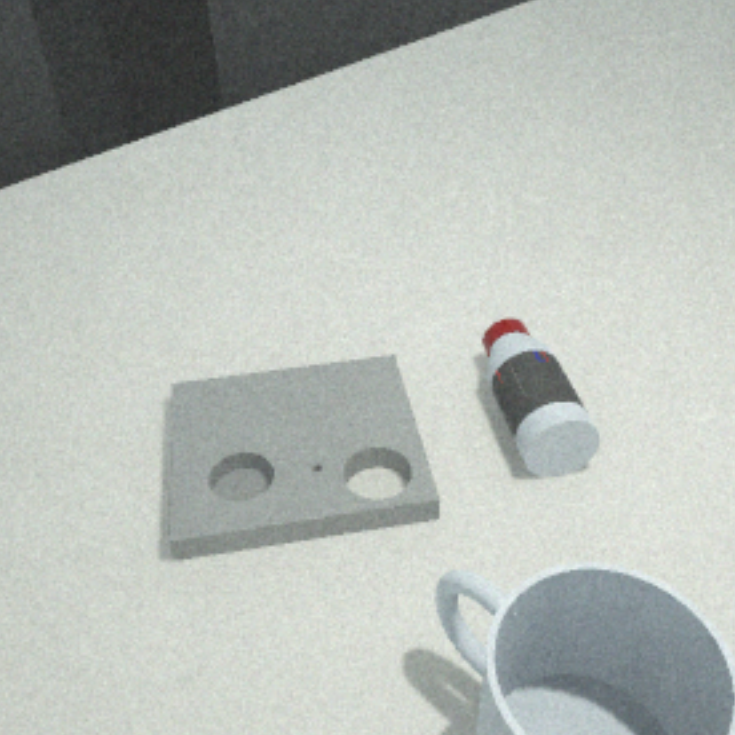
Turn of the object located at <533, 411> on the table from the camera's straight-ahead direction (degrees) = 9
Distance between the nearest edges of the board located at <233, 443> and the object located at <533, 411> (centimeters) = 5.0
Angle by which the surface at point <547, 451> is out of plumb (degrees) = 0
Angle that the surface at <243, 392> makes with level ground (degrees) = 0
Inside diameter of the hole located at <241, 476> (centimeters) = 3.6
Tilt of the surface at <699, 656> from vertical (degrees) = 0
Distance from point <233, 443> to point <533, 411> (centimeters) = 17.0
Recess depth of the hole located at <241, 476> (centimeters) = 1.3
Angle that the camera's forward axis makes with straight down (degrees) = 50
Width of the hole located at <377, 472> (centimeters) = 3.8
